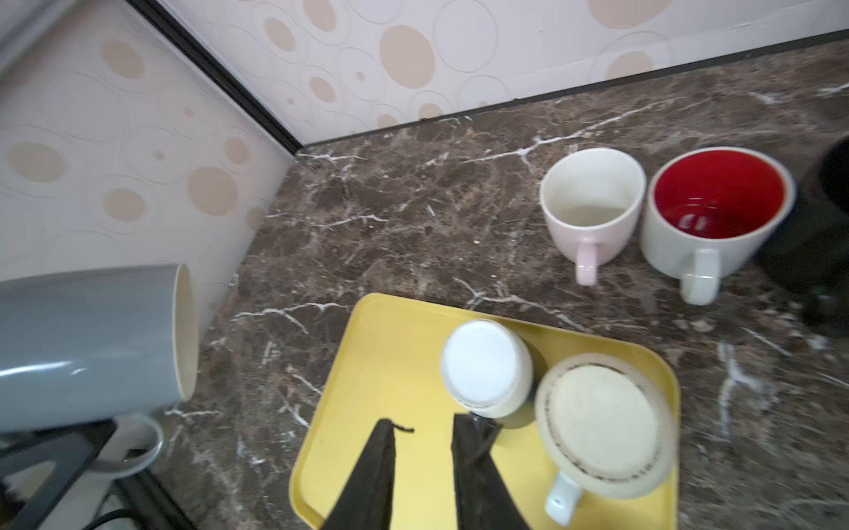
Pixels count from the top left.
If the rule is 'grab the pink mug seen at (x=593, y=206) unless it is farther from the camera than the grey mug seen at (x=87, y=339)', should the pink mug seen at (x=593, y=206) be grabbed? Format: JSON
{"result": "no"}
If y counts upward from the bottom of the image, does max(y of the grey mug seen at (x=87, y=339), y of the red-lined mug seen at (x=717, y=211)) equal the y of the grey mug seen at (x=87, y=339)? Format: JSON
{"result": "no"}
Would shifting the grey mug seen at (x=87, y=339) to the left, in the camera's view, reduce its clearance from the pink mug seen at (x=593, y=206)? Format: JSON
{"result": "no"}
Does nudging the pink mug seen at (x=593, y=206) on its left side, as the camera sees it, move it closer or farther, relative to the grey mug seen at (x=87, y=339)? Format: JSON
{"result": "farther"}
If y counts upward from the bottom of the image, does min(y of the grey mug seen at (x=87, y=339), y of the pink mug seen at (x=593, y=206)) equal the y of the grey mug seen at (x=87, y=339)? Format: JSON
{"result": "yes"}
